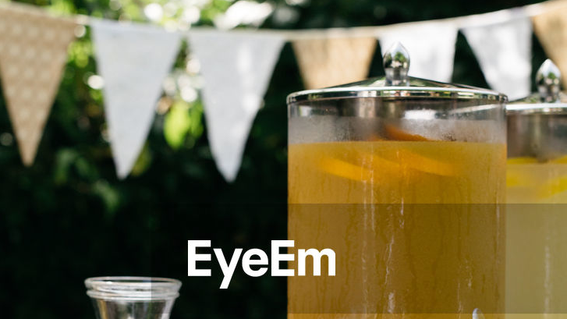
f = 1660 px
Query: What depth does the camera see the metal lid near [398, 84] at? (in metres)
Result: 1.35 m
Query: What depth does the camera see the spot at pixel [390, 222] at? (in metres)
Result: 1.35 m
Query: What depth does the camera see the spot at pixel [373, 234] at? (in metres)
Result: 1.35 m
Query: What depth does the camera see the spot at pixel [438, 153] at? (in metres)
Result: 1.35 m
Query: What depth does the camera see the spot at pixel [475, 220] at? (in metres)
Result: 1.37 m
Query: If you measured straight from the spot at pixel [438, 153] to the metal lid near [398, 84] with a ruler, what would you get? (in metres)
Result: 0.07 m
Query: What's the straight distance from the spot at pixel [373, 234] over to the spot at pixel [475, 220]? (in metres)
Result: 0.09 m
